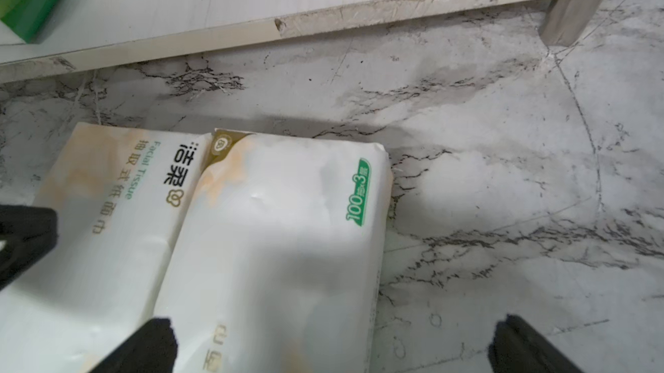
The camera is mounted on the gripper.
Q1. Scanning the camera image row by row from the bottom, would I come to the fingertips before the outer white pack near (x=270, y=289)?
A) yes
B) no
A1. A

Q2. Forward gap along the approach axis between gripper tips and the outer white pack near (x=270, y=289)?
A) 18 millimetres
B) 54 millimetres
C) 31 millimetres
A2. C

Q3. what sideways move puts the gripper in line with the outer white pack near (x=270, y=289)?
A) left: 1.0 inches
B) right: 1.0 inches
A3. A

